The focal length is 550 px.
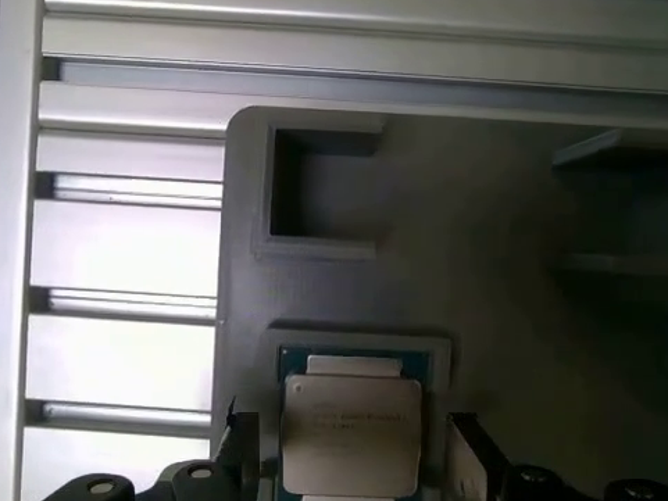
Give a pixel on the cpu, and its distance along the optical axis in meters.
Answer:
[352, 436], 0.166 meters

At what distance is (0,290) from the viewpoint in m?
0.184

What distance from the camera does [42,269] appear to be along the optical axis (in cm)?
18.4

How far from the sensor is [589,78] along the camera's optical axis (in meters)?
0.189

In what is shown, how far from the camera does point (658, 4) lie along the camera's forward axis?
0.189m

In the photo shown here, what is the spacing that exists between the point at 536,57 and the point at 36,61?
0.556 feet

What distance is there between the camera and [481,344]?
182mm

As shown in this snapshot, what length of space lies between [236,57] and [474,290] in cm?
11.1

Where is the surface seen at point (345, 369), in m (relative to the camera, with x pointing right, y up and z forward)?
(0.003, -0.037, 0.169)

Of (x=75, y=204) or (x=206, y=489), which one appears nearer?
(x=206, y=489)

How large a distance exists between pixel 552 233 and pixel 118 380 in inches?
6.08

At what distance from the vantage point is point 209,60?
18.5cm

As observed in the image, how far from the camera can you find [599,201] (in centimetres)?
18.3

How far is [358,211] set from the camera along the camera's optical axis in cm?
18.0

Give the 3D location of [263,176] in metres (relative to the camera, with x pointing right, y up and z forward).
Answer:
(-0.018, 0.019, 0.143)

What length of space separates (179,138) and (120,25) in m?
0.043

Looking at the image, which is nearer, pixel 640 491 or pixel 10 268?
pixel 640 491
